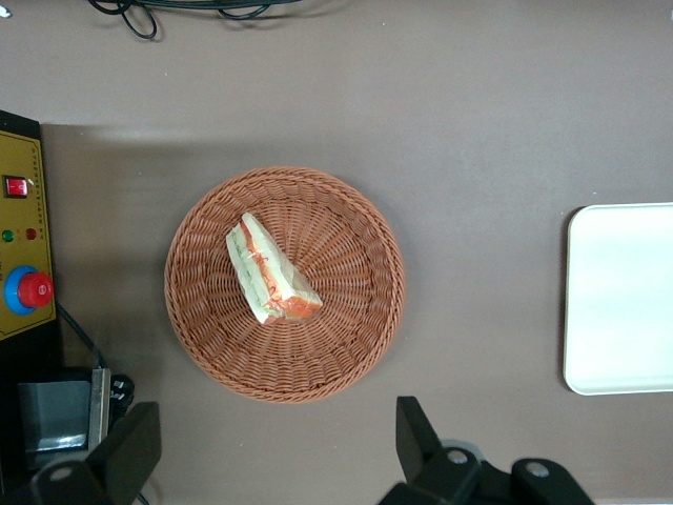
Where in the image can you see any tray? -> (620, 299)
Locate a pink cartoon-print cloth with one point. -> No pink cartoon-print cloth in this image
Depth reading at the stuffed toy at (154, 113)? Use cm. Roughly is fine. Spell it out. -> Not in the image
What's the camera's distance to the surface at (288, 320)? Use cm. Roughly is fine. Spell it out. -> Fifty-four centimetres
